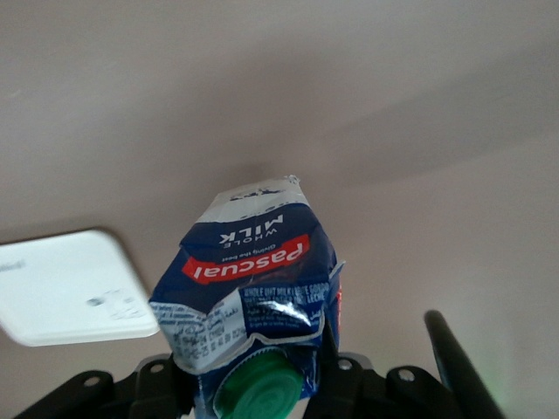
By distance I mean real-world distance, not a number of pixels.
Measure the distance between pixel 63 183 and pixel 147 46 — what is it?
0.23 meters

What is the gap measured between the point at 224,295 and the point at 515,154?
1.321 feet

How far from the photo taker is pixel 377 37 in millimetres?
342

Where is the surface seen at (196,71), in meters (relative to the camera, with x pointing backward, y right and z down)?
(-0.377, -0.096, -0.157)

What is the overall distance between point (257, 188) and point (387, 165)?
0.23m

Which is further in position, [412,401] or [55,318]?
[55,318]

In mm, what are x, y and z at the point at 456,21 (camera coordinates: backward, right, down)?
(-327, 171, -186)

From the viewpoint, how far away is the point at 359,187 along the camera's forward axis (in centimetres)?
42.4

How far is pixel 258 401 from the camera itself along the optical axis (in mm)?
119

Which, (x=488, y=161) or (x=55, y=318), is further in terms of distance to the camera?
(x=55, y=318)

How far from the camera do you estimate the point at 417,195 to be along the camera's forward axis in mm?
420

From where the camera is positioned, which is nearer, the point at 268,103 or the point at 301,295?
the point at 301,295

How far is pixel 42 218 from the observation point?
0.51m

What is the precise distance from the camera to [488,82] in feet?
1.15

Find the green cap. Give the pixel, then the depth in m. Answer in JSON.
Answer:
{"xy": [257, 392], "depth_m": 0.118}

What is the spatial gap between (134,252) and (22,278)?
0.718 feet

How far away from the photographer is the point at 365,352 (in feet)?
1.87

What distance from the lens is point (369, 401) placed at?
103 mm
